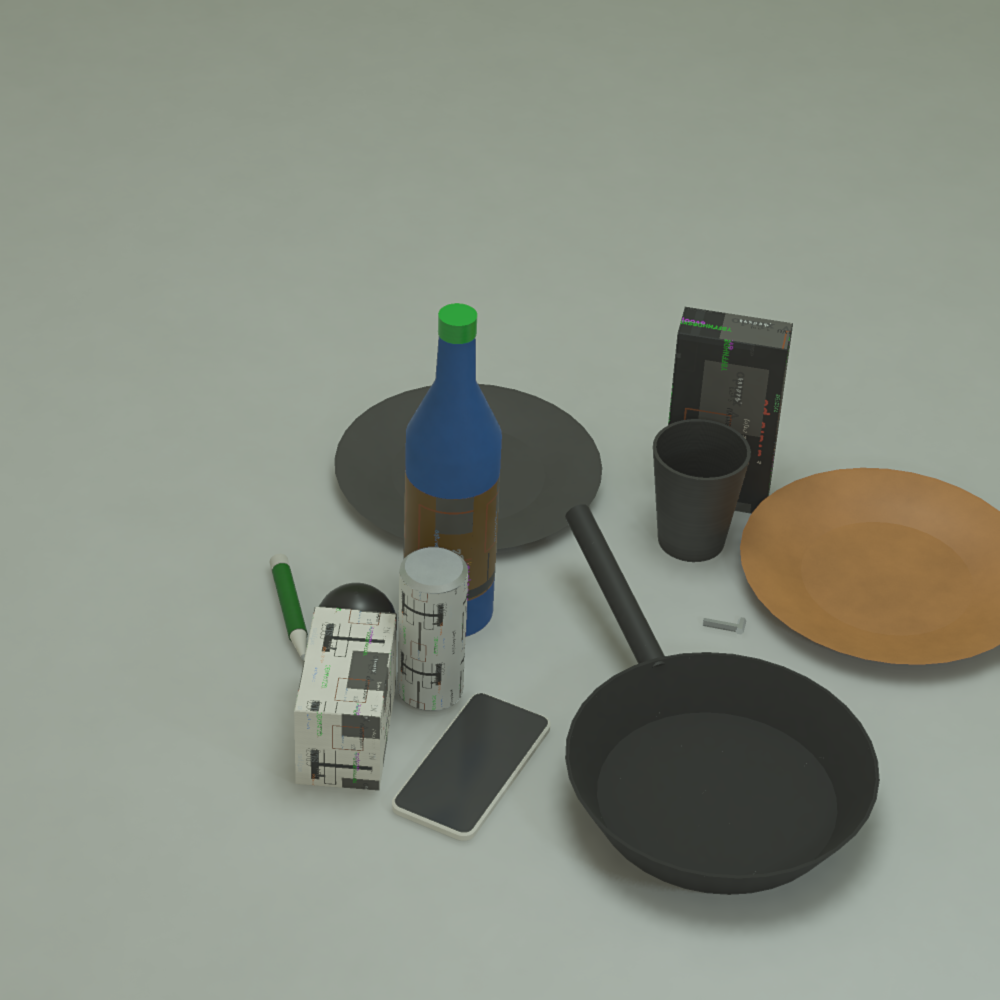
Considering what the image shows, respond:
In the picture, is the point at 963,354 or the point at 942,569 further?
the point at 963,354

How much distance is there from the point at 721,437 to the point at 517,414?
22.8cm

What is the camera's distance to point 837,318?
7.915 ft

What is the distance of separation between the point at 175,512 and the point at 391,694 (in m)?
0.315

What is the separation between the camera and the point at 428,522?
1.960 m

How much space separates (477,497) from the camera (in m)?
1.945

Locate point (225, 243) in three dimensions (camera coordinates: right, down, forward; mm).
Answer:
(-276, -258, 2473)

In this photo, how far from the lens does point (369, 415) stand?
7.348 ft

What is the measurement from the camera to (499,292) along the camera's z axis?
2425mm

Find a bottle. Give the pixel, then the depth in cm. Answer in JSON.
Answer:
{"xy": [456, 465], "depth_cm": 191.8}

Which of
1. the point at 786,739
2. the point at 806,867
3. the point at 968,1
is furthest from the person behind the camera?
the point at 968,1

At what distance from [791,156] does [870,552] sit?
2.153ft

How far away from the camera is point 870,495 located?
2181 mm

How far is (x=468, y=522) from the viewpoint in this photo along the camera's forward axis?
6.423 feet

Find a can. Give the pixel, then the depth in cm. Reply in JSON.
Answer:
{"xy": [432, 628], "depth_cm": 190.6}

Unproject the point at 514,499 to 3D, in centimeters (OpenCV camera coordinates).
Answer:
(1.3, 0.0, 217.2)

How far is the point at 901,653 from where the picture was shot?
2.019 metres

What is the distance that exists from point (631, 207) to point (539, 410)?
15.07 inches

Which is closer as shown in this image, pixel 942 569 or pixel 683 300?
pixel 942 569
